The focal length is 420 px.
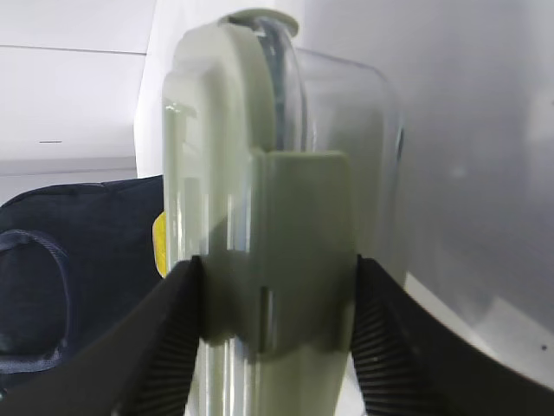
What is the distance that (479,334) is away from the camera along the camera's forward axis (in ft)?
0.36

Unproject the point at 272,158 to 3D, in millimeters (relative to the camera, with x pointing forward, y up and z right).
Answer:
(94, 7, -2)

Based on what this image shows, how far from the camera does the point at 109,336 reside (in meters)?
0.08

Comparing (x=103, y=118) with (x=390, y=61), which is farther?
(x=103, y=118)

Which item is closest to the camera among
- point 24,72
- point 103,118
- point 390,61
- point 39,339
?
point 390,61

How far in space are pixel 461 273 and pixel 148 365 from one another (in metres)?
0.08

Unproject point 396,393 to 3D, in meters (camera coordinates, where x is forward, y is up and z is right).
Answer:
(0.078, -0.037, 0.021)

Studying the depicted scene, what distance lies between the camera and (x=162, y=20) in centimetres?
54.0

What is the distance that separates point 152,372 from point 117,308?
379 mm

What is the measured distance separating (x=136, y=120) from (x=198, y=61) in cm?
88.6

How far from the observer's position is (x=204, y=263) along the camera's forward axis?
0.370 feet

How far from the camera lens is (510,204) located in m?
0.10

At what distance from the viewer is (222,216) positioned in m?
0.10

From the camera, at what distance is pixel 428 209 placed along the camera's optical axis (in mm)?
123

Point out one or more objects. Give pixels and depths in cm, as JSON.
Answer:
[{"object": "lunch box", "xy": [278, 217], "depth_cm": 9.5}]

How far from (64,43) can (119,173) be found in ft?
2.30

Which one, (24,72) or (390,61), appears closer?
(390,61)

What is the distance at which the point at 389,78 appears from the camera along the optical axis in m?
0.14
